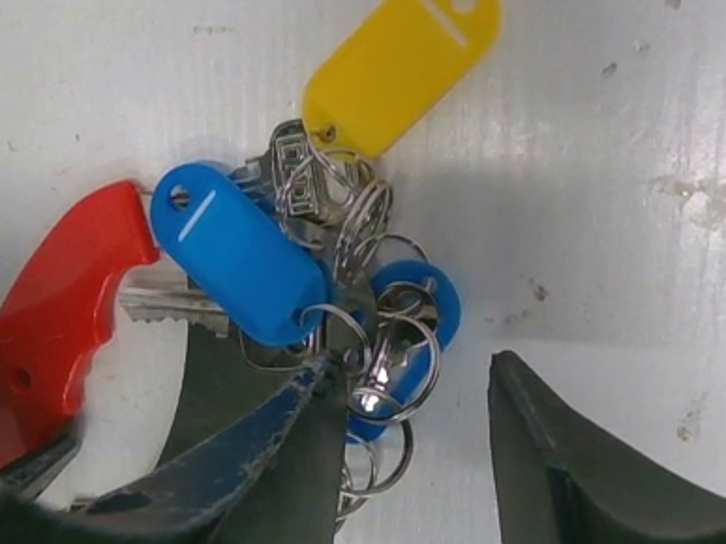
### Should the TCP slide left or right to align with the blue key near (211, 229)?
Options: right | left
left

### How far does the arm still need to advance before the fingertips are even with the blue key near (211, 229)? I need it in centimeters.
2.9 centimeters

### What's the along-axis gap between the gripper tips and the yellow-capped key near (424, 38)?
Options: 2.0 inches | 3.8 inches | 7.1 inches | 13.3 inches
2.0 inches

